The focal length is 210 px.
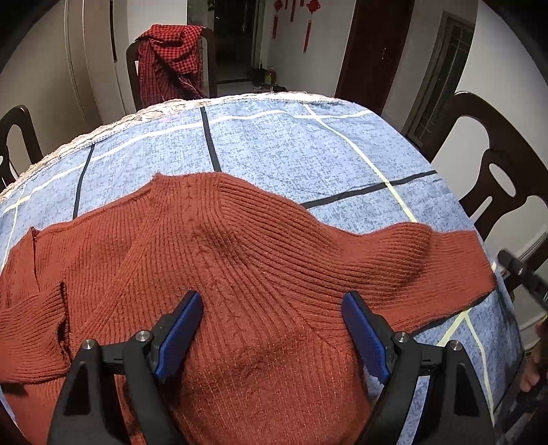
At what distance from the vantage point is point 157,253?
117 millimetres

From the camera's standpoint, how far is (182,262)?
4.55 inches

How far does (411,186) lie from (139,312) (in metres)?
0.267

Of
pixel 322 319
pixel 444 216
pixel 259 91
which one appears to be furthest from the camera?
pixel 259 91

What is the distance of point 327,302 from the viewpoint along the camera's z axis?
110 millimetres

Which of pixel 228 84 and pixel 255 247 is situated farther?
pixel 228 84

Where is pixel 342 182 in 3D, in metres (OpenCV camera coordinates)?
(0.068, -0.047, 0.186)

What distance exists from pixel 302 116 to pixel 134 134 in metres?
0.213

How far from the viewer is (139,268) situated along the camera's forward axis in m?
0.110

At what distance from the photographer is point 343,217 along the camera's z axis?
0.163 metres

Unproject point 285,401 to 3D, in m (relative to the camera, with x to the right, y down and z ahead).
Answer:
(0.007, 0.083, 0.078)

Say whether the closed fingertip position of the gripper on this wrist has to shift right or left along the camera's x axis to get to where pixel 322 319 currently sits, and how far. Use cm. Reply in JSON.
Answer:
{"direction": "right", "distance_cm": 2.8}

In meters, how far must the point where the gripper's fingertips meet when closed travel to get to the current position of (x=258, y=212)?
0.048

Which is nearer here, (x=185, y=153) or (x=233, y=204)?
(x=233, y=204)

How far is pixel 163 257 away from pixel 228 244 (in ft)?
0.139

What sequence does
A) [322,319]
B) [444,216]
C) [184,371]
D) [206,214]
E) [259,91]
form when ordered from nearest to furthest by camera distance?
1. [184,371]
2. [322,319]
3. [206,214]
4. [444,216]
5. [259,91]

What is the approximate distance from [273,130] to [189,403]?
25.0 centimetres

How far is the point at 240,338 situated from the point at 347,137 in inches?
9.67

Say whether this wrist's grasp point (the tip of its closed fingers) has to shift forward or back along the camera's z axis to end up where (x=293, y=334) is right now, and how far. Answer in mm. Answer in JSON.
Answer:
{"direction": "back", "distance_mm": 33}

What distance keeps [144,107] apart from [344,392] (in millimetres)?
1002

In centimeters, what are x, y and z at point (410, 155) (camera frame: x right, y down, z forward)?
(18.9, -10.5, 22.4)

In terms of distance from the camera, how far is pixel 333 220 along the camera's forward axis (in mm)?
161

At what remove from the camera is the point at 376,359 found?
0.210 ft

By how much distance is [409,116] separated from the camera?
1774mm

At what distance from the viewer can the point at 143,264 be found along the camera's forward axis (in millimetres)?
112

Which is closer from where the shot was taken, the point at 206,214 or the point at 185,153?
the point at 206,214

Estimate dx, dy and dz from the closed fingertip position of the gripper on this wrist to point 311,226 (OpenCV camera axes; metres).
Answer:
(0.026, -0.039, 0.001)
